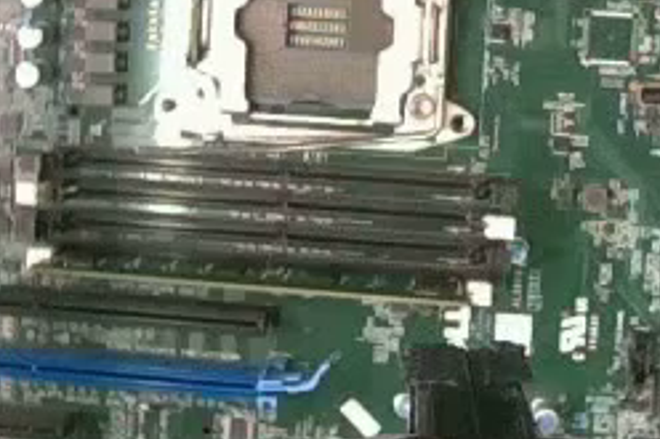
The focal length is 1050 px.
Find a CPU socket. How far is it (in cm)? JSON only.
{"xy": [304, 25], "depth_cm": 33.2}
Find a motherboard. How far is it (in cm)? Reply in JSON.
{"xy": [275, 91], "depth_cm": 33.4}
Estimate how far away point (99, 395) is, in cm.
34.5
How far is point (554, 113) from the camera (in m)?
0.331
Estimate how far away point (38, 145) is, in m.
0.343
